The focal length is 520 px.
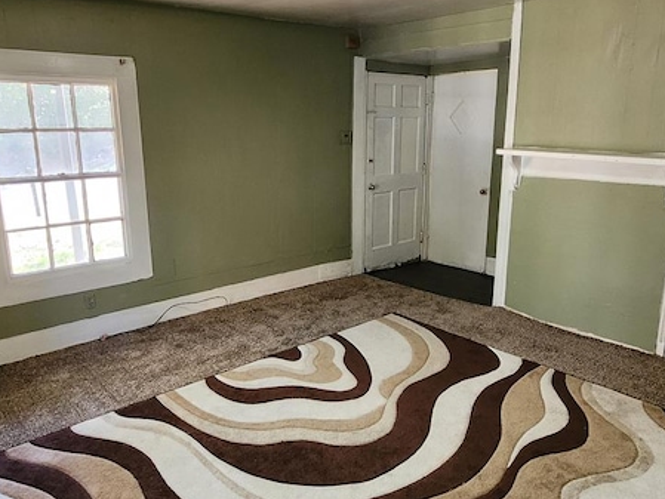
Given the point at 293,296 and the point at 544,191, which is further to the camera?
the point at 293,296

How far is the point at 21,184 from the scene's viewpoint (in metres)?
3.43

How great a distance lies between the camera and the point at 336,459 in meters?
2.47

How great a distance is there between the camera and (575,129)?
367 centimetres

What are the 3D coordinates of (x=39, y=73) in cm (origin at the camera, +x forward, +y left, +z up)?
(337, 187, 113)

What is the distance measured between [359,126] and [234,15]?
157 centimetres

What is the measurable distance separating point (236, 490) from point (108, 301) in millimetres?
2164

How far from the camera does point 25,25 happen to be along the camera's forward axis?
10.9ft

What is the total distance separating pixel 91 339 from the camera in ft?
12.6

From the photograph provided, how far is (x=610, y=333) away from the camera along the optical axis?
3.66 meters

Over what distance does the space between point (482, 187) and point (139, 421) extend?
3947mm

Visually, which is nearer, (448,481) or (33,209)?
(448,481)

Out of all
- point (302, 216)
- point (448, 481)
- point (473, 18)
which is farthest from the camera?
point (302, 216)

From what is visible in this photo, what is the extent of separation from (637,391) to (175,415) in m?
2.62

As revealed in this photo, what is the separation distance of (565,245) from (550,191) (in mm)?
408

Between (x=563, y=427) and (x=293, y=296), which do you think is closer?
(x=563, y=427)

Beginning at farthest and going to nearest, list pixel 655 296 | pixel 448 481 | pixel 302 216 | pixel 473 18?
pixel 302 216 > pixel 473 18 > pixel 655 296 > pixel 448 481

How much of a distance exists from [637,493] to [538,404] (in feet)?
2.39

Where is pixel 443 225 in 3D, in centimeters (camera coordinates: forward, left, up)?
(585, -124, 27)

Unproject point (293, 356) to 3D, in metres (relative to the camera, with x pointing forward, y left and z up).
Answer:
(3.56, 0.26, -0.72)

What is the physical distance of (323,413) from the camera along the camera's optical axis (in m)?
2.85

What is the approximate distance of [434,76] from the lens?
5655mm

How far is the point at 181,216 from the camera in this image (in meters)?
4.19
